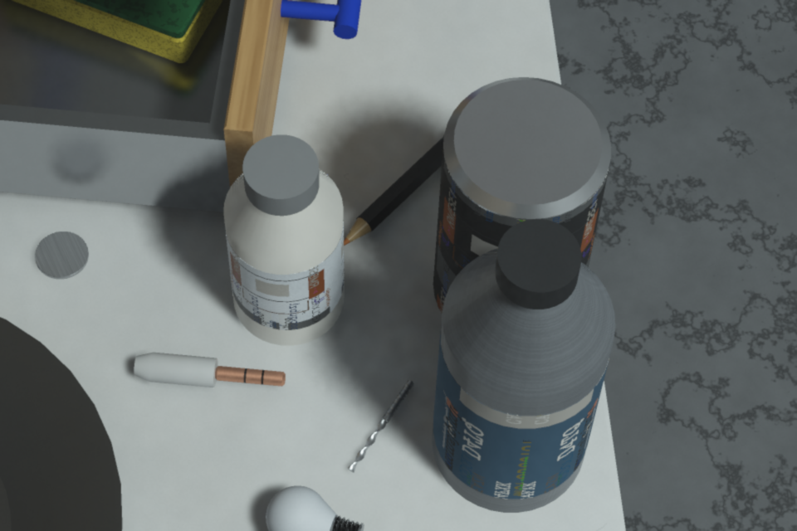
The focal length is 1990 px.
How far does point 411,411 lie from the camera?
2.797 feet

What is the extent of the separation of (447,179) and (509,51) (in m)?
0.181

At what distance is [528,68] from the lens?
941 millimetres

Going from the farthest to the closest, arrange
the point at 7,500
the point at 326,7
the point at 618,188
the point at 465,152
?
the point at 618,188
the point at 326,7
the point at 7,500
the point at 465,152

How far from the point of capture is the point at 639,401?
1599 millimetres

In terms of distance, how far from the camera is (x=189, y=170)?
2.827ft

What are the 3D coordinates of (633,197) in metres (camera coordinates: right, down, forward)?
(0.200, -0.058, 1.693)

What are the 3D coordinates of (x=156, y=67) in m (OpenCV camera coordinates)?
(-0.112, -0.092, 0.924)

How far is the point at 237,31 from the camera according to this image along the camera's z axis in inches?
34.05

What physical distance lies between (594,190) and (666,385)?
0.858 metres

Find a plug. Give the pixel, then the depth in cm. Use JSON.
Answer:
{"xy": [199, 371], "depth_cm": 84.6}

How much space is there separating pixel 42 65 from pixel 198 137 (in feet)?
0.405

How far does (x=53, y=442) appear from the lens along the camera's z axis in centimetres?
82.9

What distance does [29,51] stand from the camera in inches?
36.49

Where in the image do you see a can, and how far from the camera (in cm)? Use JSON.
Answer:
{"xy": [517, 170], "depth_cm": 76.9}

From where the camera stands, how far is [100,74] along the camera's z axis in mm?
921

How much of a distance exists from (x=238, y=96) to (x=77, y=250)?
0.369 ft

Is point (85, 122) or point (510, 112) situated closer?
point (510, 112)

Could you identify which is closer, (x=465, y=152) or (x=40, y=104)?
(x=465, y=152)
